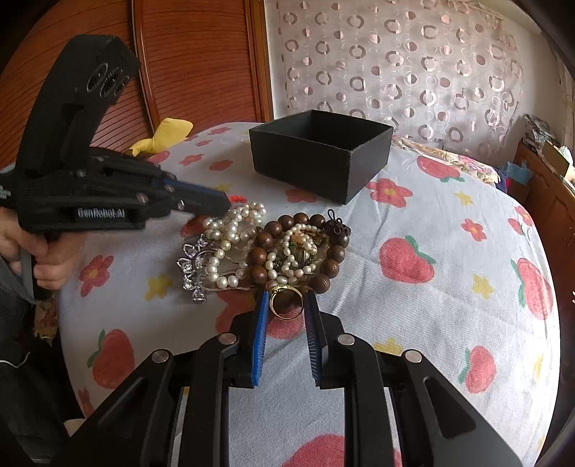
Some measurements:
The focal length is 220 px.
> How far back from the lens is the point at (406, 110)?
Around 145.0 cm.
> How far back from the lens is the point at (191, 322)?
Around 13.0 cm.
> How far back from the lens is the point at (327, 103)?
Around 178.7 cm.
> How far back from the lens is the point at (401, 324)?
Around 11.9 cm.
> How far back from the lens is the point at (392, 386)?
Around 5.9 cm.
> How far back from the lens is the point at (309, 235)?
Around 16.0 cm.
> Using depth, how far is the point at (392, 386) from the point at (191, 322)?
Around 12.3 cm.
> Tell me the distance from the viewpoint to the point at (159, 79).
Around 59.9 cm.
